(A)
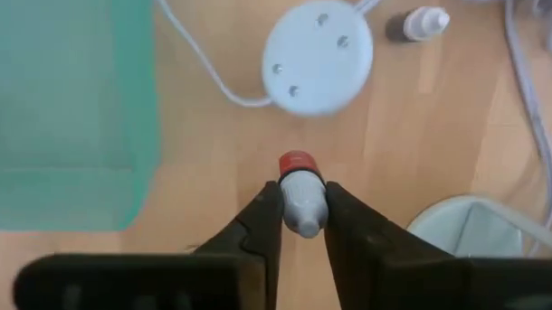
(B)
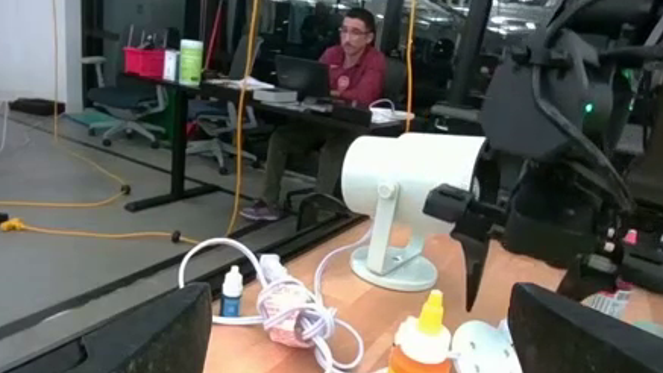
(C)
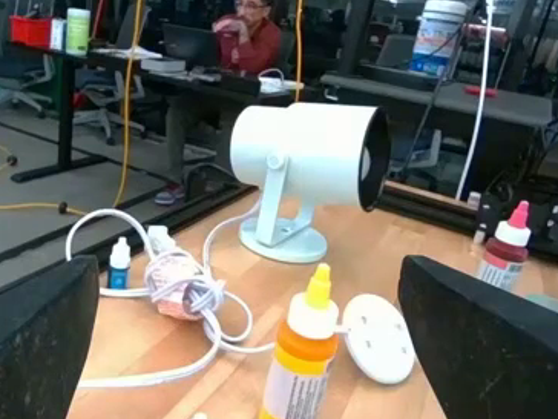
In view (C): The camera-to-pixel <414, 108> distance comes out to 104.3 centimeters.
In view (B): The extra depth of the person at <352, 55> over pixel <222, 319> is 209.4 centimeters.
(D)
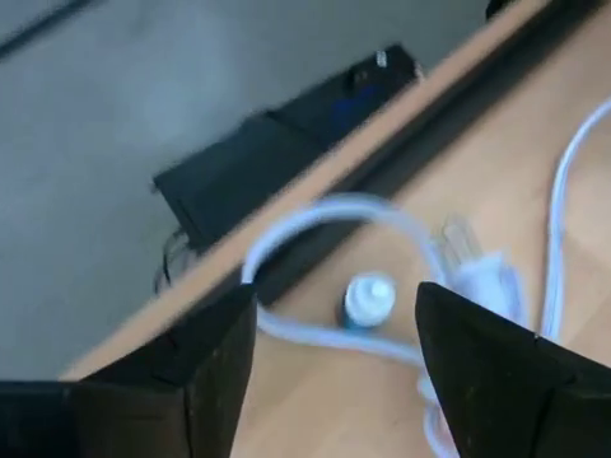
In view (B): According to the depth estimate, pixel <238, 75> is 285.2 centimeters from the camera.
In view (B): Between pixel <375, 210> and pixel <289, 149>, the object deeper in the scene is pixel <289, 149>.
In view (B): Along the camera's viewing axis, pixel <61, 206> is 280.8 centimeters out.
